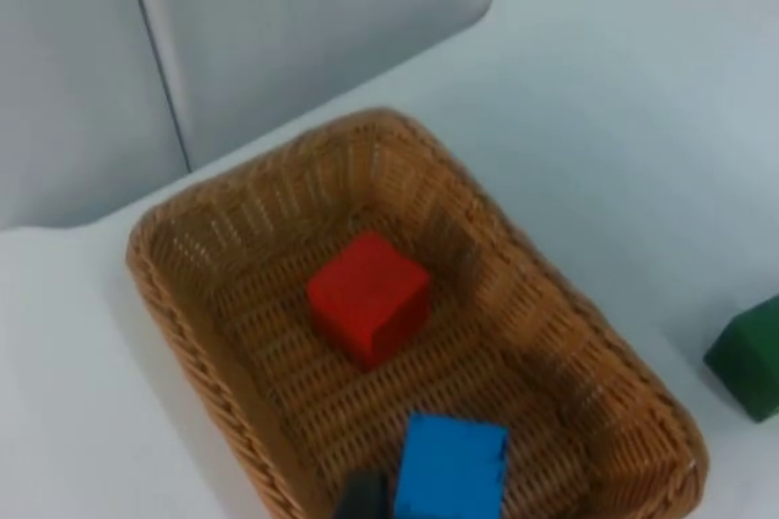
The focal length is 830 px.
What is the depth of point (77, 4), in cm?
46.4
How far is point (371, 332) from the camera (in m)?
0.441
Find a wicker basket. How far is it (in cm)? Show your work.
Pixel: (515, 353)
Edges: (252, 478), (553, 269)
Size in the image = √((553 − 252)² + (478 − 269)²) = 366 px
Actual size ≈ 19.6 cm
Depth = focal length × actual size ÷ size in the image = 830 × 19.6 ÷ 366 = 44.4 cm
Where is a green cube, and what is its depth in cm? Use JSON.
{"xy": [741, 357], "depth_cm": 46.2}
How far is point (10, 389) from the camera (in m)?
0.495
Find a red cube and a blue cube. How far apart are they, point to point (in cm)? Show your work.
Red cube: at (370, 294), depth ≈ 45.2 cm
Blue cube: at (451, 470), depth ≈ 39.8 cm
Gap across the image ≈ 9.3 cm
Depth gap = 45.2 − 39.8 = 5.4 cm
Distance = √(gap across the image² + depth gap²) = √(9.3² + 5.4²) = 10.8 cm
